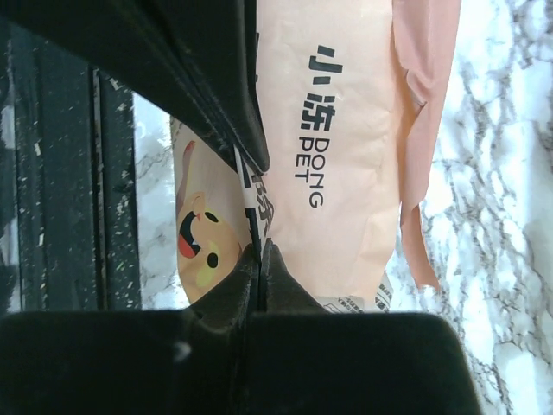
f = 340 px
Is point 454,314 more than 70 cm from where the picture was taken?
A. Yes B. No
B
